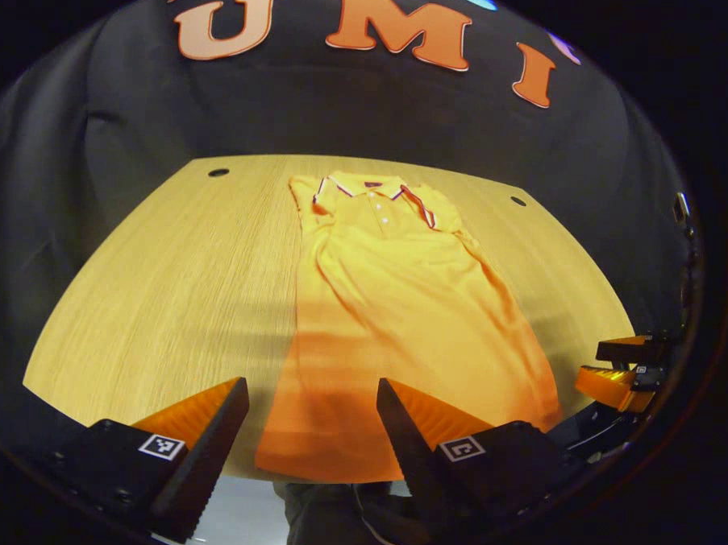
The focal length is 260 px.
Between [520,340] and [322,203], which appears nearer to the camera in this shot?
[520,340]

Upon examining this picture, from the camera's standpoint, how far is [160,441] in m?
0.05

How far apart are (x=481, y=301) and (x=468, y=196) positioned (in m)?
0.40

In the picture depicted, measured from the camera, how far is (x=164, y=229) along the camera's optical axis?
0.33 metres

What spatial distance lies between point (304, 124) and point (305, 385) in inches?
27.84

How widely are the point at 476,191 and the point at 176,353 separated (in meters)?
0.76

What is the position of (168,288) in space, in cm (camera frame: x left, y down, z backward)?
(23.5, 2.2, -24.7)

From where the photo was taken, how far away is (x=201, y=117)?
506 mm

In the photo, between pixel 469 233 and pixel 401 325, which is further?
pixel 469 233

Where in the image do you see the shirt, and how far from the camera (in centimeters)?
(397, 303), 29.2 centimeters

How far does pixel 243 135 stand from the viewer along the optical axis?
588 mm

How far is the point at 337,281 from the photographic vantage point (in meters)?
0.30

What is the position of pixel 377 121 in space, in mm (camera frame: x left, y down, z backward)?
(-61, -470, -603)

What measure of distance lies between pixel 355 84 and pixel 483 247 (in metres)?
0.55

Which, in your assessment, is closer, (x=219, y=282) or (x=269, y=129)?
(x=219, y=282)

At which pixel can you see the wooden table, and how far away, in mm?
(176, 279), 260 mm

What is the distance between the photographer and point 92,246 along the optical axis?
1.354 ft

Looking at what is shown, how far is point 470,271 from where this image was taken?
35.8cm

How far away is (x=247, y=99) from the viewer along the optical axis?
501mm
